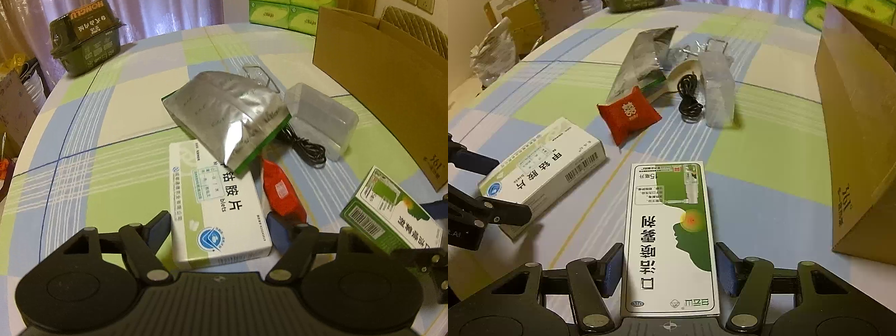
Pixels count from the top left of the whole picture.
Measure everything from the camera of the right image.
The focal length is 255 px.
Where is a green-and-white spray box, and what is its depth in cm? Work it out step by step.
Pixel: (670, 240)
Edges: (624, 240), (712, 238)
Span in the image = √((712 − 624)² + (240 − 238)²) = 88 px
Real span ≈ 4.7 cm
Distance = focal length × real span / span in the image = 255 × 4.7 / 88 = 13.6 cm
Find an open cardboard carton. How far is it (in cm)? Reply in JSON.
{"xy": [874, 141], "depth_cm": 12.6}
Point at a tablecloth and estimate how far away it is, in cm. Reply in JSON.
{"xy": [765, 155], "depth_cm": 23.7}
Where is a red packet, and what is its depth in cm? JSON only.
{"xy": [629, 114], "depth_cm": 25.3}
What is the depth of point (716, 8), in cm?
57.6
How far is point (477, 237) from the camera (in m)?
0.119
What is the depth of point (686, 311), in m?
0.108
